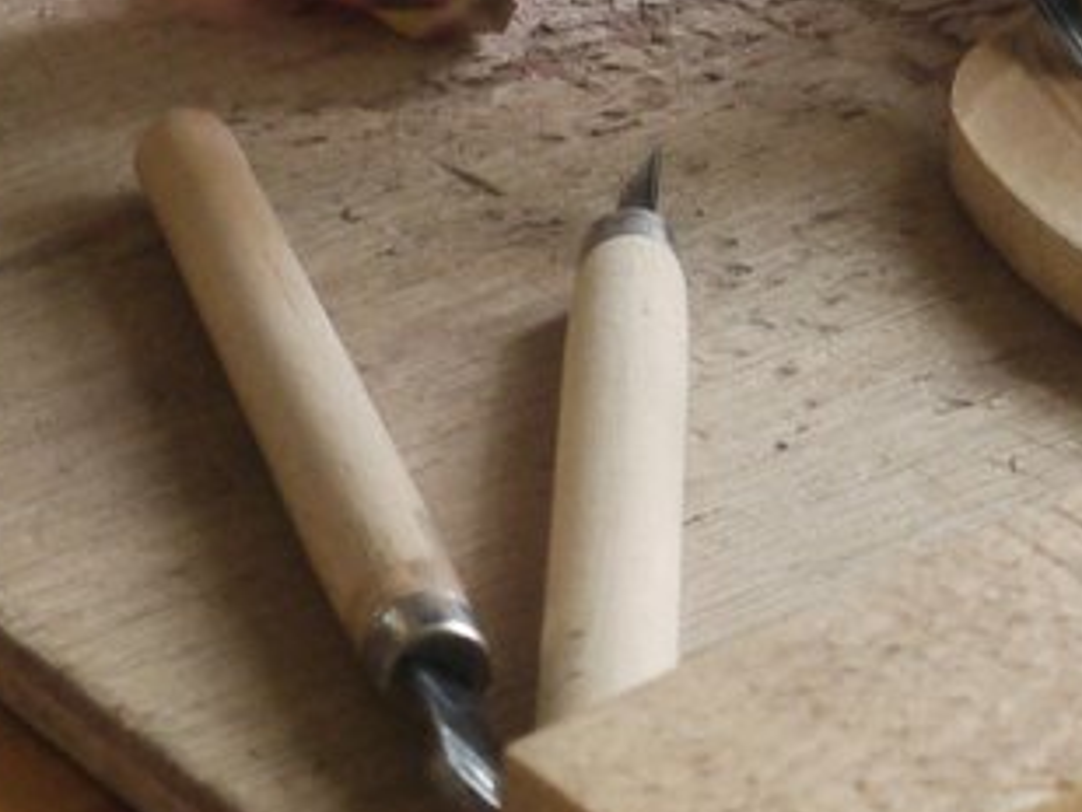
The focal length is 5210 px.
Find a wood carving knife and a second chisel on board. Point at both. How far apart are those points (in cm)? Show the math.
Wood carving knife: pixel (323, 446), depth ~ 67.9 cm
Second chisel on board: pixel (621, 463), depth ~ 66.7 cm
Gap across the image ~ 4.0 cm
Depth gap = 67.9 - 66.7 = 1.2 cm
Distance = sqrt(gap across the image**2 + depth gap**2) = sqrt(4.0**2 + 1.2**2) = 4.2 cm
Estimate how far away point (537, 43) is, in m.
0.81
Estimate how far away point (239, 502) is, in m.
0.69
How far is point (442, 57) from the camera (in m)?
0.80
